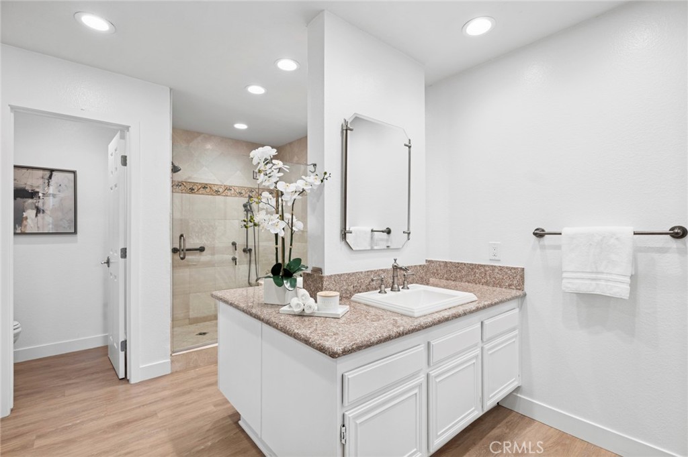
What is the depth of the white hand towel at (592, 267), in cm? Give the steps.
Endpoints: (597, 226), (597, 295)
Real span ≈ 37.9 cm
Span in pixels = 295 - 226 = 69 px
Focal length ≈ 310 px
Depth = focal length × real span / span in pixels = 310 × 37.9 / 69 = 170.3 cm
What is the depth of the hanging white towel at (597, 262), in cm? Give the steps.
Endpoints: (598, 226), (598, 295)
Real span ≈ 38.0 cm
Span in pixels = 295 - 226 = 69 px
Depth = focal length × real span / span in pixels = 310 × 38.0 / 69 = 170.7 cm
